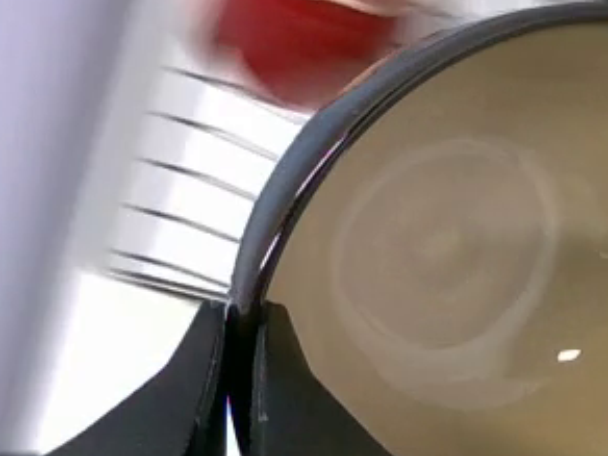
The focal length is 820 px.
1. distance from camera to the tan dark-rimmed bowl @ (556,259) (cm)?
Maybe 18.1 cm.
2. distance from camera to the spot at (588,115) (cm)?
Maybe 16.2 cm.
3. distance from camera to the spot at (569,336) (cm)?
Maybe 18.4 cm.
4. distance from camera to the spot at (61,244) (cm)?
Maybe 62.0 cm.
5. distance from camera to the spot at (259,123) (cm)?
Maybe 39.3 cm.
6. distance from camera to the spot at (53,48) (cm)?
Maybe 62.0 cm.
